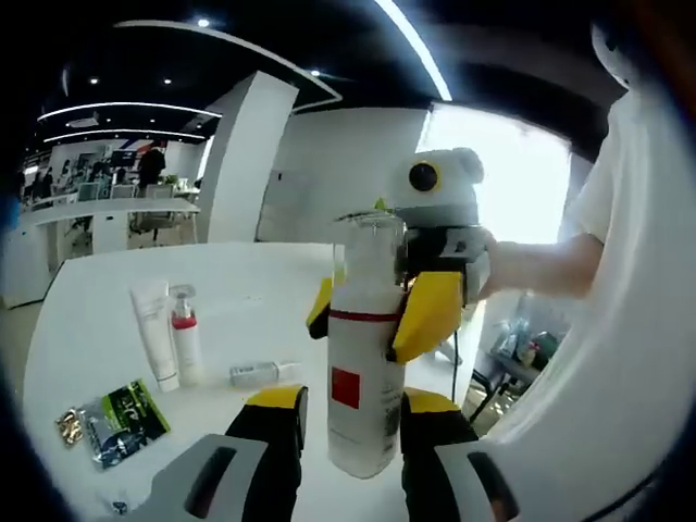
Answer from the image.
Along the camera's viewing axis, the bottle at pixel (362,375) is 0.3 feet out.
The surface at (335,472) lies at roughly 0.8 feet from the camera.
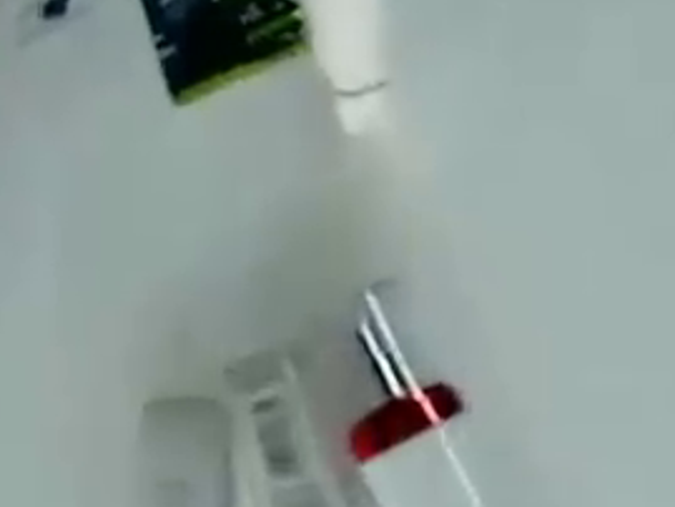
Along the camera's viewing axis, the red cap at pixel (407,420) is 0.5 feet out.
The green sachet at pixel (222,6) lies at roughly 0.9 feet from the camera.
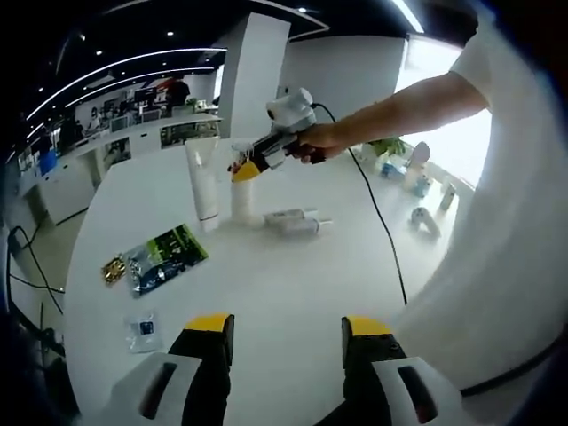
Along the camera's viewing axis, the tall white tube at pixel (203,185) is 1.0 feet out.
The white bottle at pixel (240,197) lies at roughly 1.1 feet from the camera.
